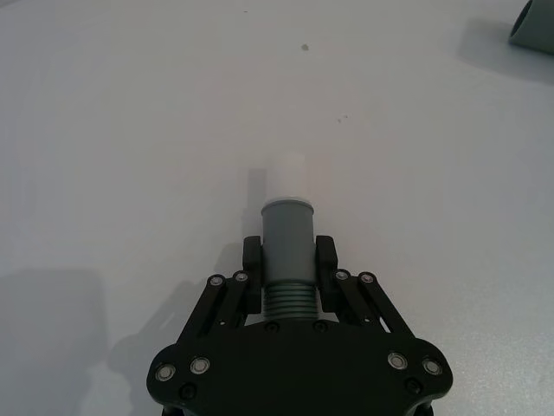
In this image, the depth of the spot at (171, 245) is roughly 17 centimetres.
